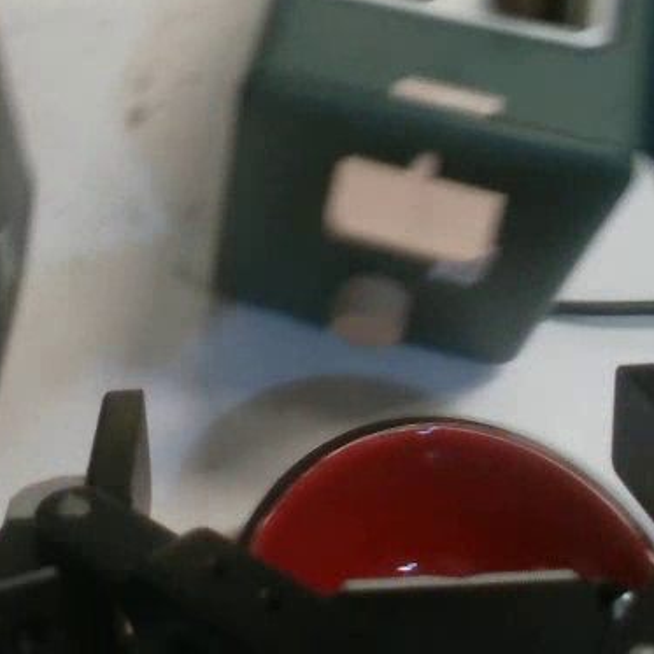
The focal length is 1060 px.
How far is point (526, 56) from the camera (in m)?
0.339
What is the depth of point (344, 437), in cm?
38.4
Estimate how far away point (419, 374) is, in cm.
45.4
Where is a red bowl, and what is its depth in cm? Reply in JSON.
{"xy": [428, 497], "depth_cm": 39.9}
